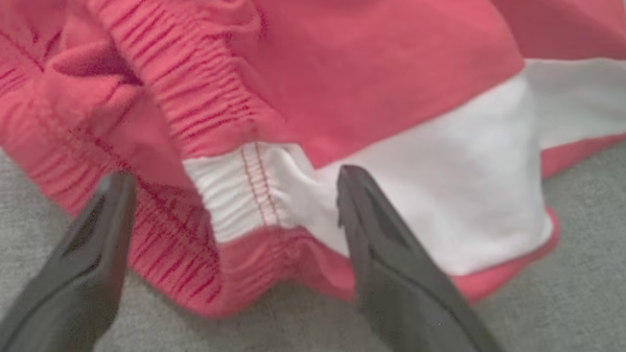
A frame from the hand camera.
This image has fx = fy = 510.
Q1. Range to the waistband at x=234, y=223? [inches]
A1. Approximately 4.4 in.

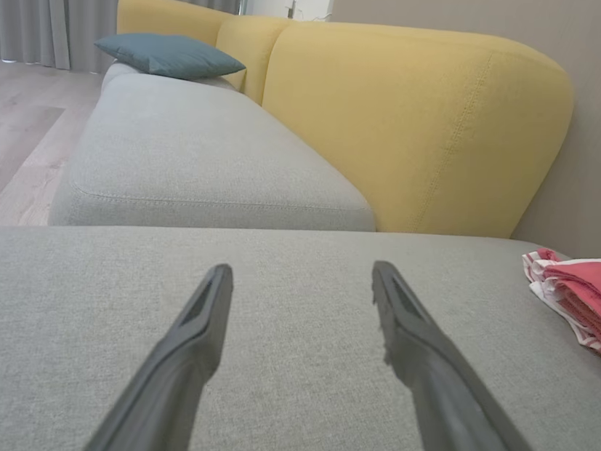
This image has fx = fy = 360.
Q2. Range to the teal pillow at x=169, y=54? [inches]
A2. Approximately 58.7 in.

